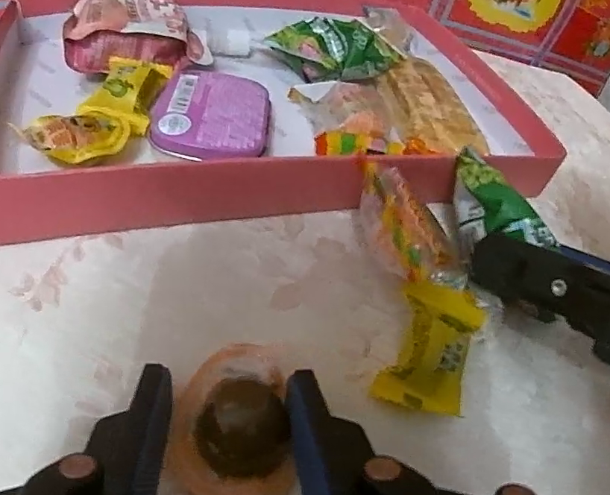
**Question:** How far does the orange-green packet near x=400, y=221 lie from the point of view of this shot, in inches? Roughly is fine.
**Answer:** 6 inches

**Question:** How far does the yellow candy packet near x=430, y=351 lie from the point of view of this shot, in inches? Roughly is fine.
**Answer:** 5 inches

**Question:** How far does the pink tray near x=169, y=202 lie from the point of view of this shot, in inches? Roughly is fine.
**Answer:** 6 inches

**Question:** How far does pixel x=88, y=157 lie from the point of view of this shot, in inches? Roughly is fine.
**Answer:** 6 inches

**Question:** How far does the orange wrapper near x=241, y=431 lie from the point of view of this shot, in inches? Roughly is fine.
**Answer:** 4 inches

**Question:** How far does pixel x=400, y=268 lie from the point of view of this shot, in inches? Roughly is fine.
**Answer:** 6 inches

